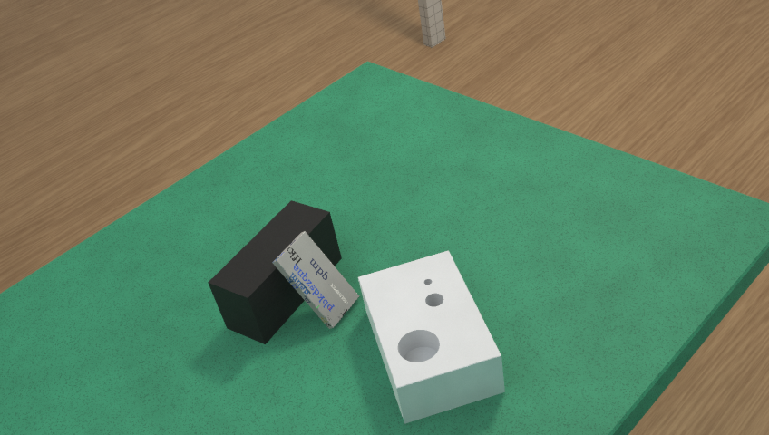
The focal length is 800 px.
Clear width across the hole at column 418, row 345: 3.3 cm
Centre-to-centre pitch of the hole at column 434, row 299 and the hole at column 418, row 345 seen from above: 4.9 cm
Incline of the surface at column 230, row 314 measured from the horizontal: 90°
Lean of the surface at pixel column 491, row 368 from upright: 0°
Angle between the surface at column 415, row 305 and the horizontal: 0°
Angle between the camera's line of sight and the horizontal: 39°
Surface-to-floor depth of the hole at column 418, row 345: 2.1 cm
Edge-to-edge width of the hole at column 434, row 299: 1.5 cm
